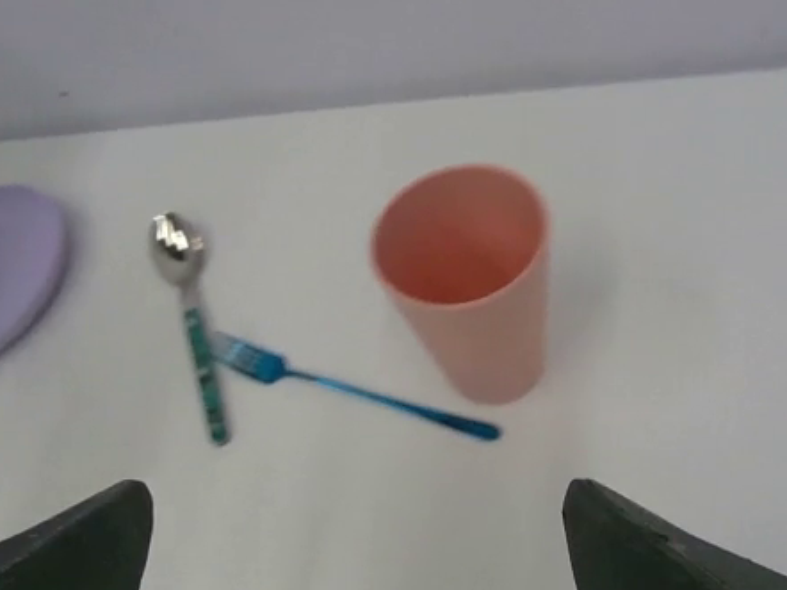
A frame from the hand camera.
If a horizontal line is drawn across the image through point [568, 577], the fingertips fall above it.
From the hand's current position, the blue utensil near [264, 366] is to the left.
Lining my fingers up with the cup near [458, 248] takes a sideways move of 5 cm right.
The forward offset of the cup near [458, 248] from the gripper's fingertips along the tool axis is 22 cm.
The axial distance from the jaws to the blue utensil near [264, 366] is 25 cm.
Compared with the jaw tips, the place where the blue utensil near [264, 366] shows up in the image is higher.
